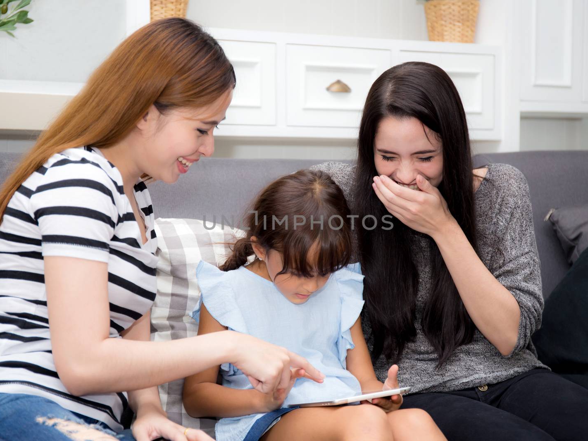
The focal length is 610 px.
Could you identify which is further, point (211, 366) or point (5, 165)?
point (5, 165)

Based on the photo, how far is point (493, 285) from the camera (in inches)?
51.1

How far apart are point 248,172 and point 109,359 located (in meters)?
0.96

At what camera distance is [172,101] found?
98cm

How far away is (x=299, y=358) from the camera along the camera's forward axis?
1.02 m

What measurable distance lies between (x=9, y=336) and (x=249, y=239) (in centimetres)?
52

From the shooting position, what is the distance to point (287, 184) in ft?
4.10

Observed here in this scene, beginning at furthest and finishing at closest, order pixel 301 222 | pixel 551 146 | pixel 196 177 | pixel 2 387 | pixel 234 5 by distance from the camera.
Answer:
pixel 551 146
pixel 234 5
pixel 196 177
pixel 301 222
pixel 2 387

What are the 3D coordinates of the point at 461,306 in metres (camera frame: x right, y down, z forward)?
(0.38, 0.19, 1.36)

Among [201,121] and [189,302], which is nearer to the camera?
[201,121]

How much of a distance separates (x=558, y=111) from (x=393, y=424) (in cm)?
183

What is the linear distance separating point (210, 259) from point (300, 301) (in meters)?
0.30

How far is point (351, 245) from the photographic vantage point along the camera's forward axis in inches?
48.2

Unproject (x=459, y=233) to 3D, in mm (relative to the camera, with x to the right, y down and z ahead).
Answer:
(366, 28, 1335)

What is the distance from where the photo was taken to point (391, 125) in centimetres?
131

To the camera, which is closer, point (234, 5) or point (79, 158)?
point (79, 158)

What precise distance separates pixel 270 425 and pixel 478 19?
1965mm

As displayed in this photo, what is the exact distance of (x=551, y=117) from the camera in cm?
286

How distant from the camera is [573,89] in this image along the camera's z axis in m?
2.45

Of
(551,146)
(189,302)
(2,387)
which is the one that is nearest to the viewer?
(2,387)

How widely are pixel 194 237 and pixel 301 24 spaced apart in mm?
1385

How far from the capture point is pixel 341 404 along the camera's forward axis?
1089 millimetres

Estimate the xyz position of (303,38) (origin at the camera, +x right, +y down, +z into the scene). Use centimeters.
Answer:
(3, -64, 212)
